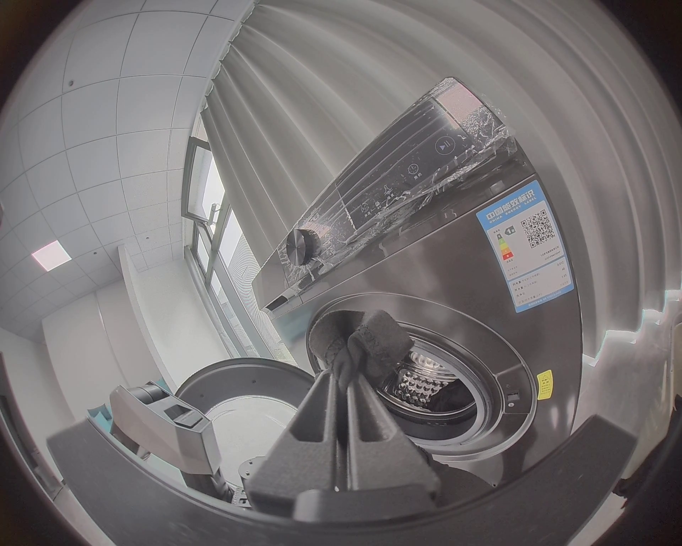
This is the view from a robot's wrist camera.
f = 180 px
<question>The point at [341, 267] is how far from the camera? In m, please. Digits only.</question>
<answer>0.257</answer>
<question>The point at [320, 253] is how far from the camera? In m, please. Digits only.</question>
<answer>0.267</answer>
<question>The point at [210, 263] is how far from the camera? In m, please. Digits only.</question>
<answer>2.542</answer>
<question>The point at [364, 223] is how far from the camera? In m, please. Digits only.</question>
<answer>0.206</answer>
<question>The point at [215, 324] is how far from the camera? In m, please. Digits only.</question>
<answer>3.030</answer>
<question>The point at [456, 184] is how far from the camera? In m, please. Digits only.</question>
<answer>0.141</answer>
